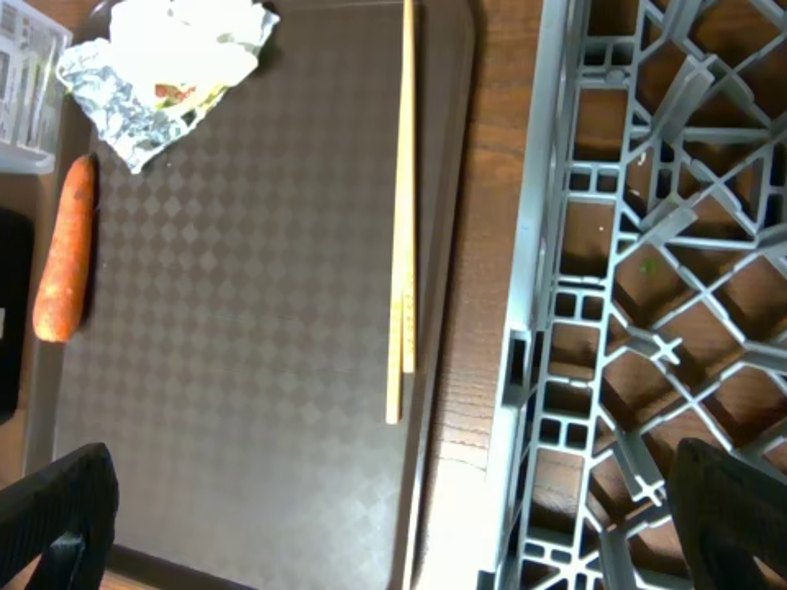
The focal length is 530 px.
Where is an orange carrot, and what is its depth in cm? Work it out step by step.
Location: (63, 285)
Edges: (53, 342), (82, 156)
Size in the image = √((82 − 53)² + (342 − 156)²) = 188 px
Actual size ≈ 13.5 cm
Distance = focal length × actual size ÷ size in the image = 530 × 13.5 ÷ 188 = 38.1 cm
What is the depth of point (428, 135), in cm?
31.7
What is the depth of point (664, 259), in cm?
27.8
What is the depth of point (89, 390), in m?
0.39
